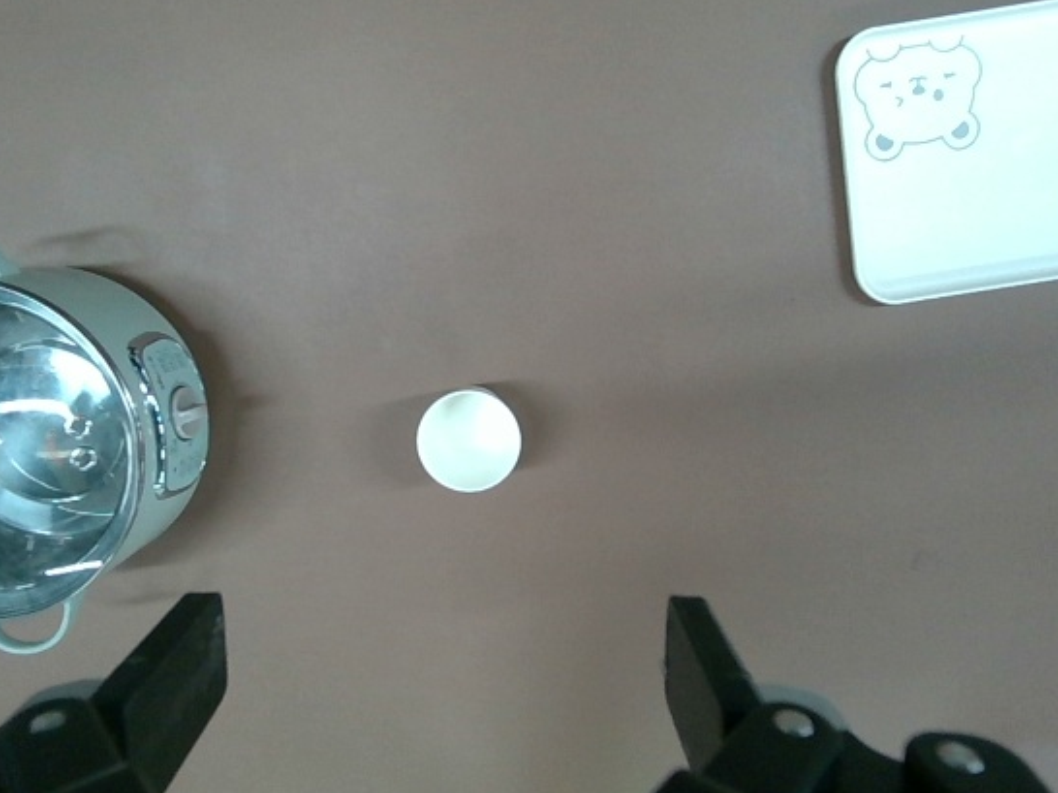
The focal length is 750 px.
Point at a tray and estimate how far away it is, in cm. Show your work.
Pixel: (1012, 249)
Edge pixels: (966, 15), (996, 287)
Size in pixels = √((996 − 966)² + (287 − 15)²) = 274 px
Real size ≈ 22.0 cm
Distance = focal length × real size ÷ size in pixels = 750 × 22.0 ÷ 274 = 60.2 cm
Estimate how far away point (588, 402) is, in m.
0.640
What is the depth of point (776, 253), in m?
0.623
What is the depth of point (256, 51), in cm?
60.7
